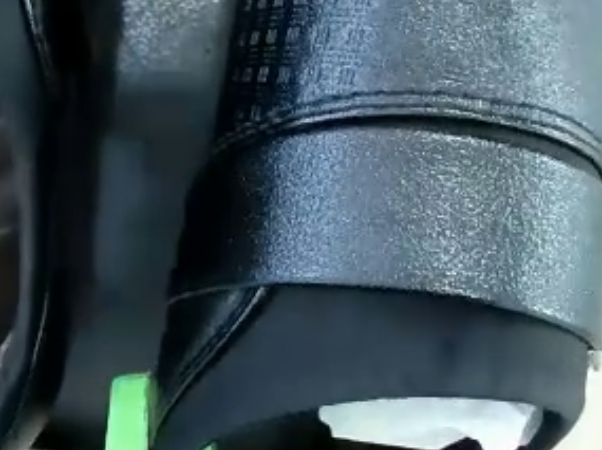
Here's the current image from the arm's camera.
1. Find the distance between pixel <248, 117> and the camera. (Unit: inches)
~4.6 in
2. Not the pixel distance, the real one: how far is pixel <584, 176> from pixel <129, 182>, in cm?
~13.7 cm
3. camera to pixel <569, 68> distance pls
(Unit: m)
~0.115 m
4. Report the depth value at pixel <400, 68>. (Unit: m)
~0.110 m
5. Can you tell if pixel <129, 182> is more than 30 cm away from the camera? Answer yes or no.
no
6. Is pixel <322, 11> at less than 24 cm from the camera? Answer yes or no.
yes
